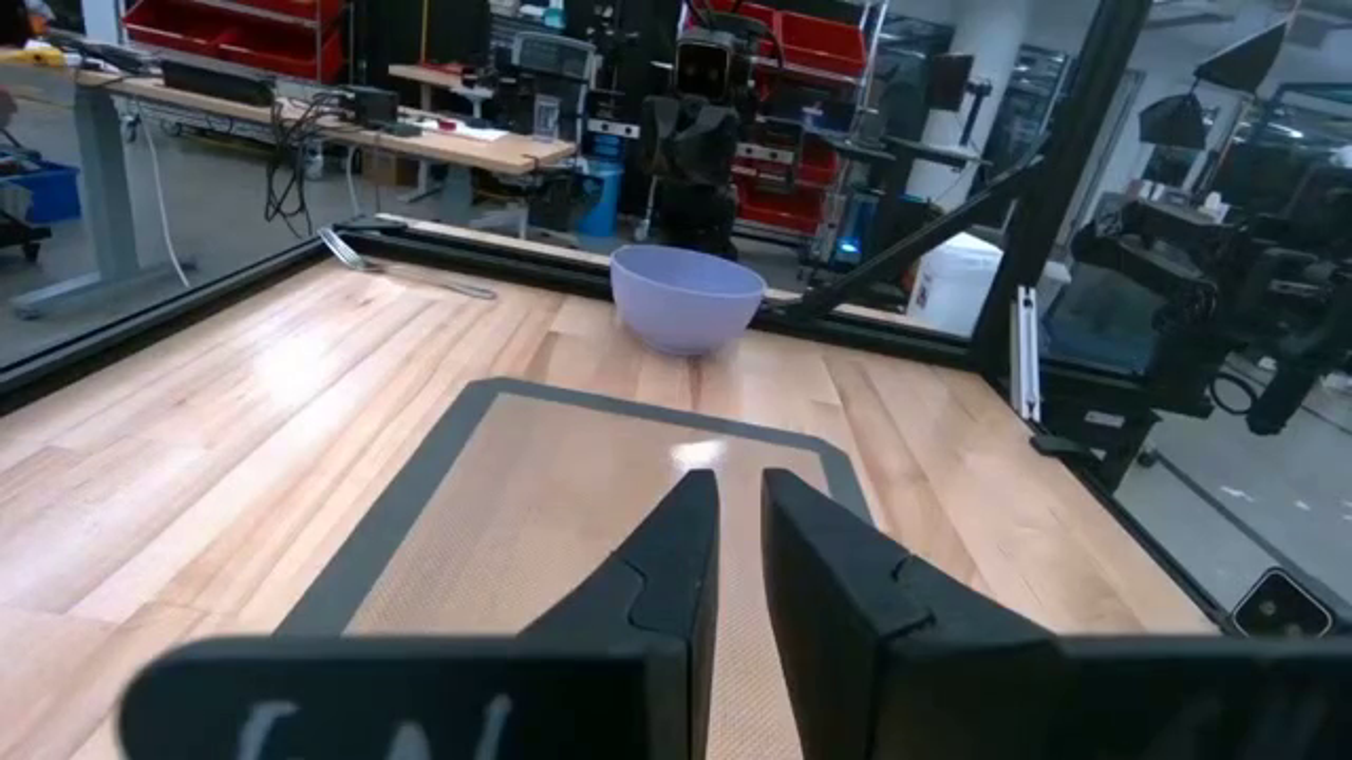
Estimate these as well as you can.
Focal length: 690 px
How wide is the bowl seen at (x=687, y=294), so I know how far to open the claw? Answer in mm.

approximately 129 millimetres

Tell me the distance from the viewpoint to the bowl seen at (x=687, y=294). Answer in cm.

approximately 59.7 centimetres

